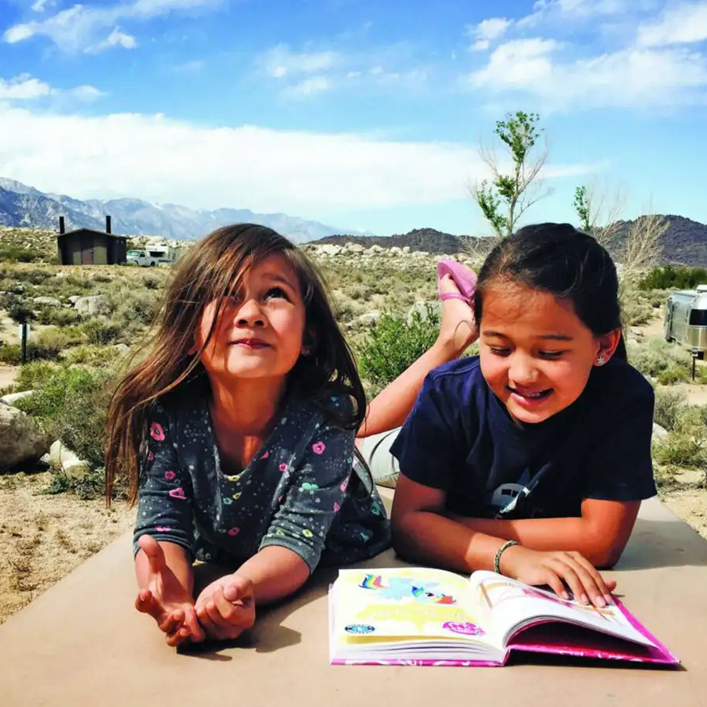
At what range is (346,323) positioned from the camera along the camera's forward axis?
20350 mm

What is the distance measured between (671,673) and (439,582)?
587mm

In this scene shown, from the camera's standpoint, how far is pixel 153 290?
87.4 feet

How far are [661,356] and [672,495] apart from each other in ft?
35.1

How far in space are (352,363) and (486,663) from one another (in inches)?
36.2

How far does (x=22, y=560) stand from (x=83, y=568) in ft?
9.58

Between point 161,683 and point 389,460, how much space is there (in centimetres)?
197

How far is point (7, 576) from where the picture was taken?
15.2ft

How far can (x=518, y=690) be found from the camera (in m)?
1.53

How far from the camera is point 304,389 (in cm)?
223

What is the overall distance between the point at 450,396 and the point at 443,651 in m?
0.77

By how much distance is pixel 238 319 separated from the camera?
200 centimetres

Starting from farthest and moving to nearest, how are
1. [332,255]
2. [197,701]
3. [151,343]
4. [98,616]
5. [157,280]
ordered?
[332,255]
[157,280]
[151,343]
[98,616]
[197,701]

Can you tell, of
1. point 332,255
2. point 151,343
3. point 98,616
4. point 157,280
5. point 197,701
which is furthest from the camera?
point 332,255

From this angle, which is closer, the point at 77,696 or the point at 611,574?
the point at 77,696

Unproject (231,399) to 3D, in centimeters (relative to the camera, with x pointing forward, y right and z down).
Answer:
(214, -32, 12)

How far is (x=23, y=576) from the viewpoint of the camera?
15.1ft

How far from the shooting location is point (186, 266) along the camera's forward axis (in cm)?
212

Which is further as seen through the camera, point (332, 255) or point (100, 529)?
point (332, 255)

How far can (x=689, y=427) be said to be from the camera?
8.38 m

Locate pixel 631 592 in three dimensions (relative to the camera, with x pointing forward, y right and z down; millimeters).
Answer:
(2066, 711, 611)

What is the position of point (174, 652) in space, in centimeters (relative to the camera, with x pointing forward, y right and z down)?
(170, -37, 61)

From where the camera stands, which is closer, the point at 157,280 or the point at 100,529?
the point at 100,529
